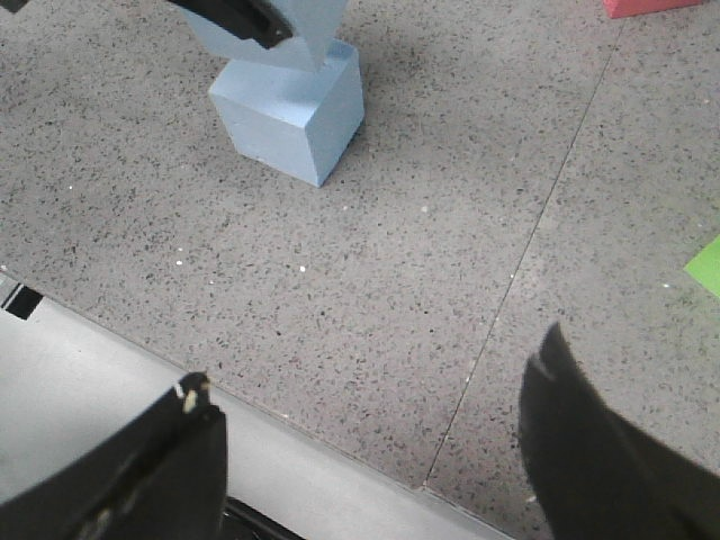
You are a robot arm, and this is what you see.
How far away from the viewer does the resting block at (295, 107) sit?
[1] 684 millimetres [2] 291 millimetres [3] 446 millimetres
[2] 291 millimetres

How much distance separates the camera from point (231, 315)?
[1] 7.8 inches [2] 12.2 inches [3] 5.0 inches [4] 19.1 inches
[2] 12.2 inches

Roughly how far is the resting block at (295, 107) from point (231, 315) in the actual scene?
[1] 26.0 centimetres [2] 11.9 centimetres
[2] 11.9 centimetres

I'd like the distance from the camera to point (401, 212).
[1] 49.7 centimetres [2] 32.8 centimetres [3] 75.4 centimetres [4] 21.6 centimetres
[2] 32.8 centimetres

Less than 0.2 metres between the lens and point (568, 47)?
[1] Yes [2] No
[2] No

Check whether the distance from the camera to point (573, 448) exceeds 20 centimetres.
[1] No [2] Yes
[1] No

